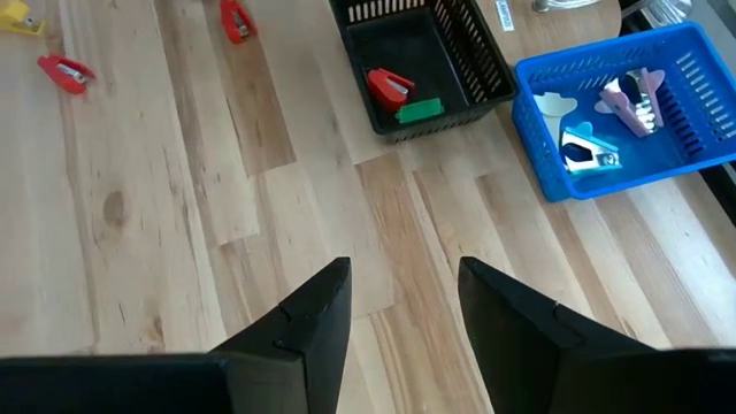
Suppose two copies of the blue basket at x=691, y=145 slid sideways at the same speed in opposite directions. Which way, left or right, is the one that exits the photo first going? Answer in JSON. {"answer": "right"}
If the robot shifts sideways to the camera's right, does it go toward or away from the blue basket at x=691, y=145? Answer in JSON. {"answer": "toward"}
